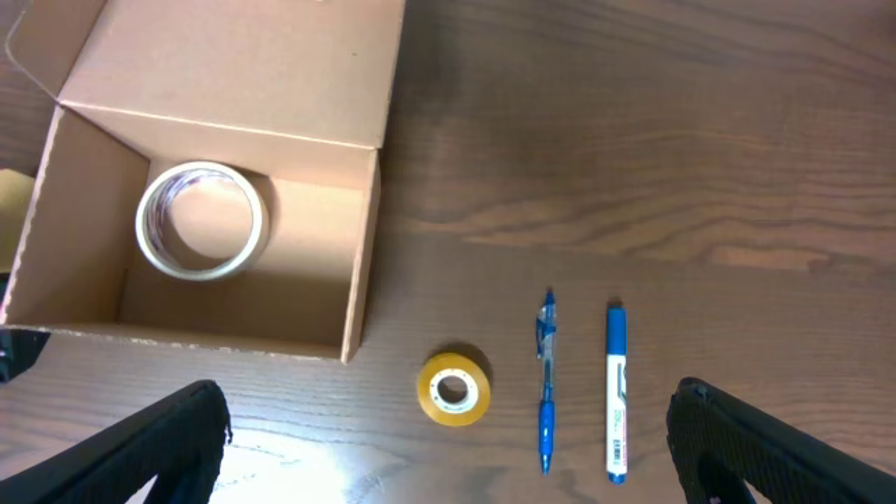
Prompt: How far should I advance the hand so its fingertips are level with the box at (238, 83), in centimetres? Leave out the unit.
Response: 23.3

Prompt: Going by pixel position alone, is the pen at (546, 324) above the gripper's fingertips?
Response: Yep.

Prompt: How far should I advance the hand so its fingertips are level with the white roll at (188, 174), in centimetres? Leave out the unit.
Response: 27.2

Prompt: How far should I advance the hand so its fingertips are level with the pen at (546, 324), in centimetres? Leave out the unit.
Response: 24.5

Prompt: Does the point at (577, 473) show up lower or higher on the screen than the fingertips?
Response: Lower.

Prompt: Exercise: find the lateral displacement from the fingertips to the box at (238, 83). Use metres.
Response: left 0.133

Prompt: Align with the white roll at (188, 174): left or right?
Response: left

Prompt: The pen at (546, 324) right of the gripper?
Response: Yep.

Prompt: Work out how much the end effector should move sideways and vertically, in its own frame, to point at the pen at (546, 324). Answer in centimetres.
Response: right 8.3 / down 14.1

